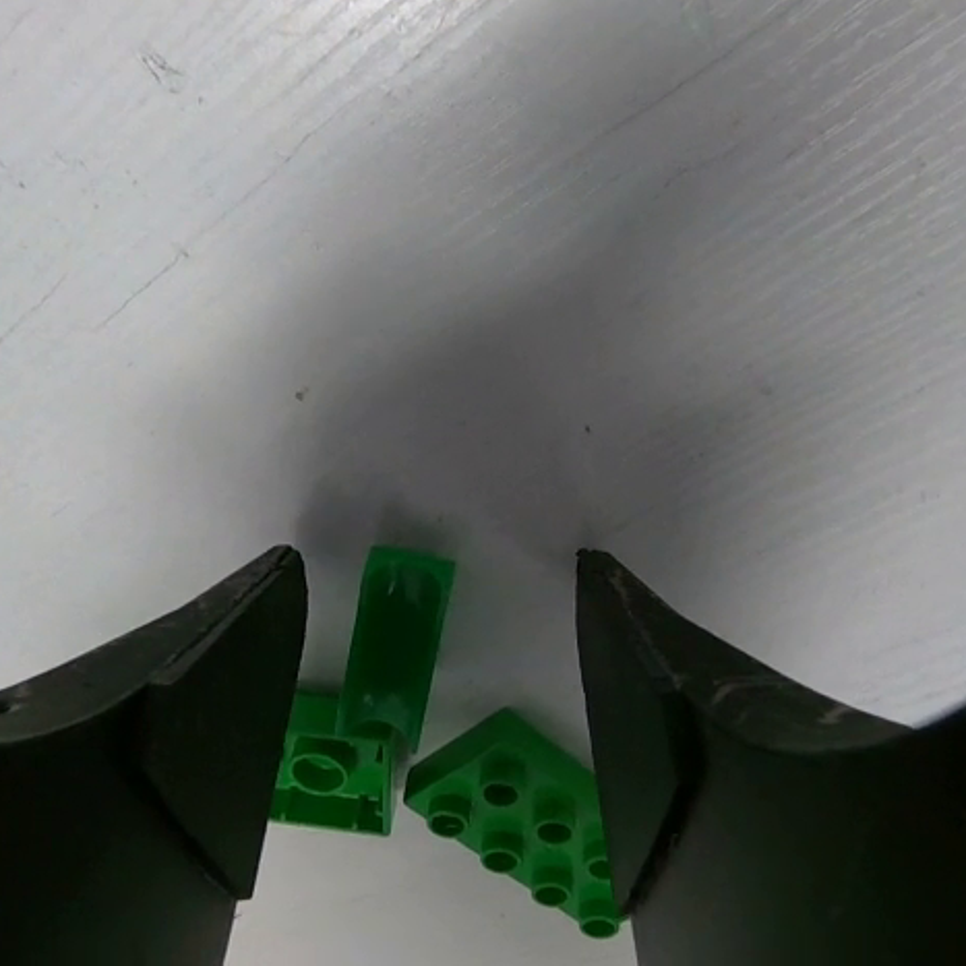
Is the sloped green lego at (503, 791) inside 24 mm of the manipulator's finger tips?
nope
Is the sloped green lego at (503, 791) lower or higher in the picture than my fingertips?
lower
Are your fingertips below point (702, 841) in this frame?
nope
